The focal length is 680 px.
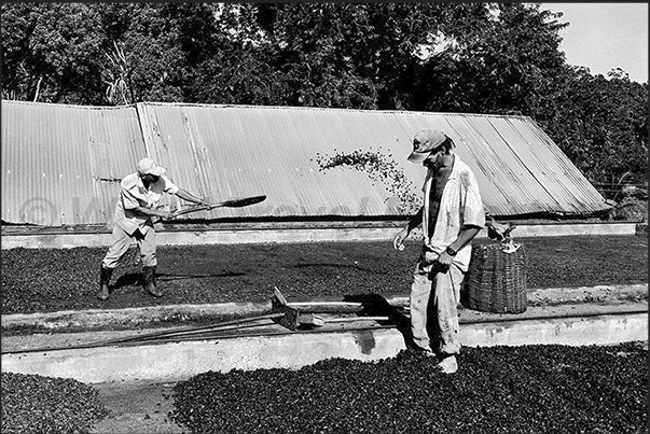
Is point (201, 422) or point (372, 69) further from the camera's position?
point (372, 69)

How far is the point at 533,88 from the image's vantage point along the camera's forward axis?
66.5 feet

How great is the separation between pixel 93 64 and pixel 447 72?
14.6 m

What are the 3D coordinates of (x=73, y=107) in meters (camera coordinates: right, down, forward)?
(-5.28, -2.31, 14.25)

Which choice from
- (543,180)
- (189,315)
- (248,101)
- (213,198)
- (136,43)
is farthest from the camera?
(136,43)

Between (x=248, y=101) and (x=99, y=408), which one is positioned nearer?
(x=99, y=408)

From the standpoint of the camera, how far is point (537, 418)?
4.56 meters

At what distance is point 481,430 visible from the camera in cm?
437

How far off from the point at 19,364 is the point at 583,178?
1425 cm

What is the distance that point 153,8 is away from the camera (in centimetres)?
2636

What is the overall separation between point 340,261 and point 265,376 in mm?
5442

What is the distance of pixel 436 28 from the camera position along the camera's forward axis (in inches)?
849

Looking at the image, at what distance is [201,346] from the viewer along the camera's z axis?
552 centimetres

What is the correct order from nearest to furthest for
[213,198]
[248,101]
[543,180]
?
[213,198]
[543,180]
[248,101]

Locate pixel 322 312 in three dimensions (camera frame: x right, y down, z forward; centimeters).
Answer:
(-2, 100, 706)

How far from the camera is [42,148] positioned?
13.0m

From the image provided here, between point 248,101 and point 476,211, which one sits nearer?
point 476,211

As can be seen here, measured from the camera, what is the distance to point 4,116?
13.2 meters

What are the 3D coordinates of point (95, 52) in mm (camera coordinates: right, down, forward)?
(-9104, -6539, 26875)

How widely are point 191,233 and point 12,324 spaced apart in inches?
208

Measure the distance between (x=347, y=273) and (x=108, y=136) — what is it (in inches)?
265

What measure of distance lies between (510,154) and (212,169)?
725 centimetres

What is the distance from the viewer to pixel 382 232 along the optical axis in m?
12.9
